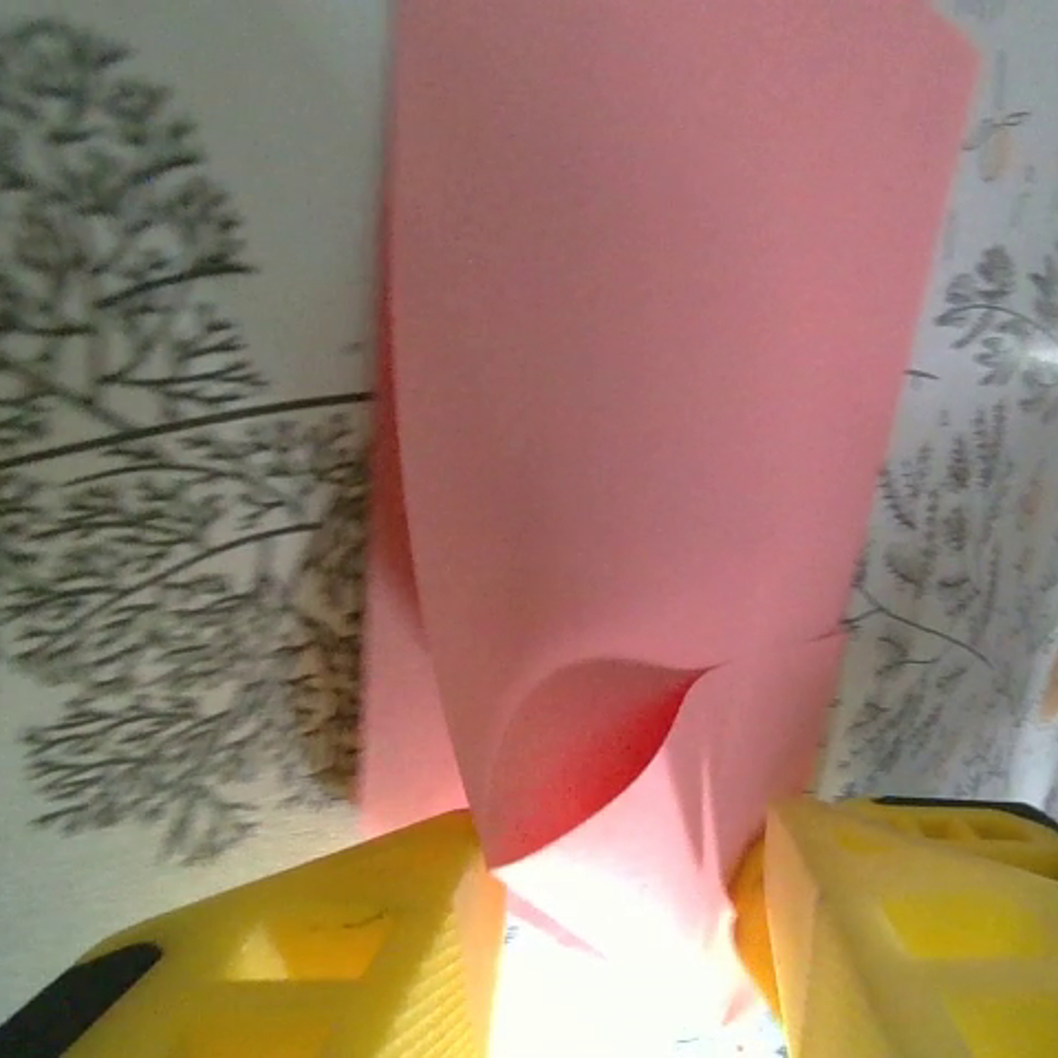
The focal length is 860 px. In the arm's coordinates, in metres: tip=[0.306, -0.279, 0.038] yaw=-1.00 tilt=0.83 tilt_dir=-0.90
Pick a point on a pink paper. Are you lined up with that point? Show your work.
Pink paper: at (664, 210)
Where the gripper would land if it went straight down: (511, 764)
Error right in the picture ~ 0.027 m
Error up in the picture ~ 0.064 m
Picture right, in the arm's axes = (cos(yaw), sin(yaw)) = (cos(-1.00), sin(-1.00)) = (0.540, -0.841)
Picture up, in the arm's axes = (-sin(yaw), cos(yaw)) = (0.841, 0.540)
Move = error right * picture right + error up * picture up = 0.027 * (0.540, -0.841) + 0.064 * (0.841, 0.540) = (0.068, 0.012) m
Target = tip + move = (0.306, -0.279) + (0.068, 0.012) = (0.374, -0.267) m
Distance to move = sqrt(0.068**2 + 0.012**2) = 0.069 m
Lined up (within 0.02 m)? 0.069 >= 0.02, so no
